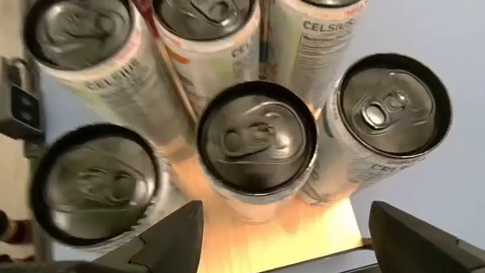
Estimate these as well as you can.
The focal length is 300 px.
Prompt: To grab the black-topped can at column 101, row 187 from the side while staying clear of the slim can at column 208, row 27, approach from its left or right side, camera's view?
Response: Left.

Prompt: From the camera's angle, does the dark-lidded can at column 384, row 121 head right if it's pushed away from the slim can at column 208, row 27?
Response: Yes.

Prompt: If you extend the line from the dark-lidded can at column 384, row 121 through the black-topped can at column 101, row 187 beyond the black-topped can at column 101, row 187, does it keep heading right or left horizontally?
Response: Left.

